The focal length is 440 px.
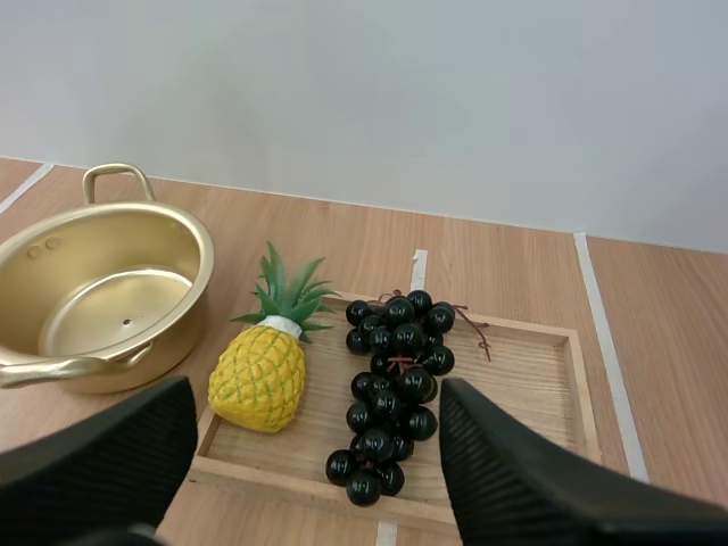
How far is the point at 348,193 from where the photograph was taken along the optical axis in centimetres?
48.3

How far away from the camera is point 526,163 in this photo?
1.373 feet

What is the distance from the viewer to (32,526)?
6.3 centimetres

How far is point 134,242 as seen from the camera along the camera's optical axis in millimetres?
390

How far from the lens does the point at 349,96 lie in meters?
0.400

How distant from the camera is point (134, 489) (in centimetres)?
8.7

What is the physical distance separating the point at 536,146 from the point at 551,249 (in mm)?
108

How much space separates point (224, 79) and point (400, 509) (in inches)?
15.20

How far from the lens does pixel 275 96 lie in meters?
0.412

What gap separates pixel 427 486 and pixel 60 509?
25.2 centimetres

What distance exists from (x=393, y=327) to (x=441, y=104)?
0.699 ft

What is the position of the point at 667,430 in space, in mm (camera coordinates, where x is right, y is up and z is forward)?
(219, -113, 321)

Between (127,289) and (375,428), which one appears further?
(127,289)

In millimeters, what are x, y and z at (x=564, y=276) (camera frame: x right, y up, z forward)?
(189, 0, 425)

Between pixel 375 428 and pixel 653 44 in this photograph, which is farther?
pixel 653 44

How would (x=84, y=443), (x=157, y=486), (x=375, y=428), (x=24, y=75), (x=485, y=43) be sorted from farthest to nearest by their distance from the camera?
1. (x=24, y=75)
2. (x=485, y=43)
3. (x=375, y=428)
4. (x=157, y=486)
5. (x=84, y=443)

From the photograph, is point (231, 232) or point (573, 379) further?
point (231, 232)

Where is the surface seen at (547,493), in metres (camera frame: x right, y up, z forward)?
(0.025, -0.031, 0.062)

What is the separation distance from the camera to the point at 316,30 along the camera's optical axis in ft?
1.187

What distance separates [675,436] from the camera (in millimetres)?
318

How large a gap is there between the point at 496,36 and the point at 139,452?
369 millimetres

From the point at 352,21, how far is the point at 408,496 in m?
0.356

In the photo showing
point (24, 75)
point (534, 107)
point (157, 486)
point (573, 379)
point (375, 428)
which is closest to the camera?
point (157, 486)
